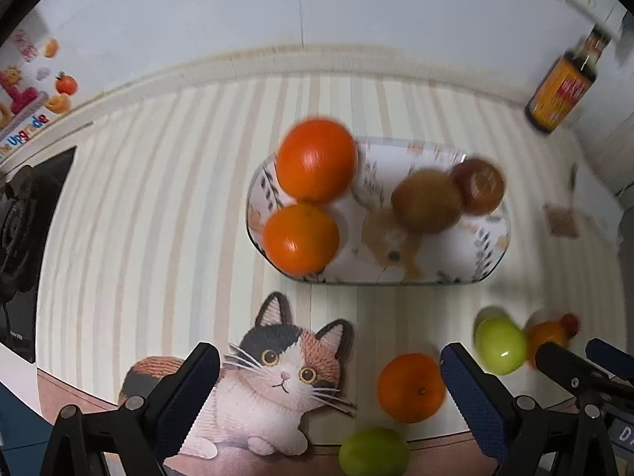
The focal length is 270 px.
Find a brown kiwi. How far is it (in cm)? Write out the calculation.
Position in the image: (425, 200)
Edges: (408, 175), (445, 230)
Span in pixels = sqrt((445 - 408)^2 + (230 - 175)^2) = 66 px
True span ≈ 5.8 cm
Depth = focal length * true span / span in pixels = 270 * 5.8 / 66 = 23.7 cm
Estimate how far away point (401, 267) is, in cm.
25.0
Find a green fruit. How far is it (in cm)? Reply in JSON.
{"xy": [373, 453], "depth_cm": 18.1}
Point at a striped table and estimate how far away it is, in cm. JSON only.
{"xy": [148, 211], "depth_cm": 27.7}
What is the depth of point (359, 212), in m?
0.272
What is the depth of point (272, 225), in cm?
21.2
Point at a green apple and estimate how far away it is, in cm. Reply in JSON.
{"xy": [500, 346], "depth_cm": 20.6}
